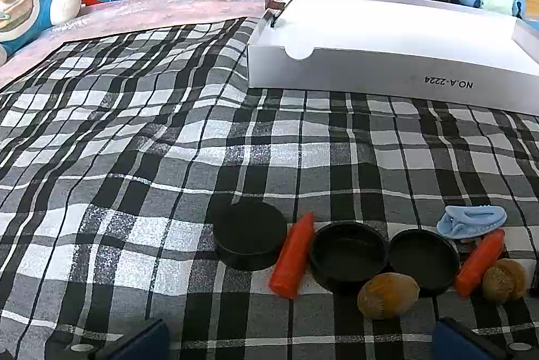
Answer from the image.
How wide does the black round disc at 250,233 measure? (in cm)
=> roughly 3.1 cm
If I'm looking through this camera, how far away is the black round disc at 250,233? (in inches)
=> roughly 6.8 in
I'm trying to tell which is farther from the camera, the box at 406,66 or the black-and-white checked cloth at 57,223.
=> the box
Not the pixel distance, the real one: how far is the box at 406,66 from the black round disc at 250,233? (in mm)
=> roughly 172 mm
